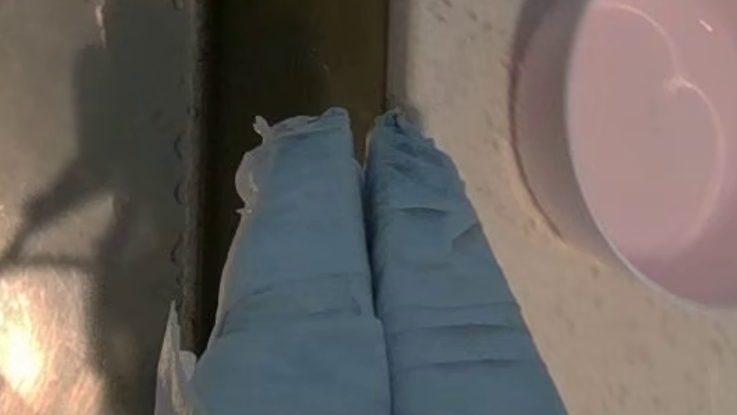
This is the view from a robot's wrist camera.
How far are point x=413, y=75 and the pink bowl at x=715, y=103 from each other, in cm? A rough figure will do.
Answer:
Best guess: 11 cm.
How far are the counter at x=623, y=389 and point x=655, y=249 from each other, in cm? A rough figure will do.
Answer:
Best guess: 5 cm.
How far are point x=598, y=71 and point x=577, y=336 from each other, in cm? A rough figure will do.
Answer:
Best guess: 9 cm.
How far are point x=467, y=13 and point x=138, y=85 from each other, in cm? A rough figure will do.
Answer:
Best guess: 20 cm.
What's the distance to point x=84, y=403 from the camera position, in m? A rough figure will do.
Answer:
Maybe 0.42 m.
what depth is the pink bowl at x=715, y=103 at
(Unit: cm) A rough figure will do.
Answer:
It's 32 cm away.
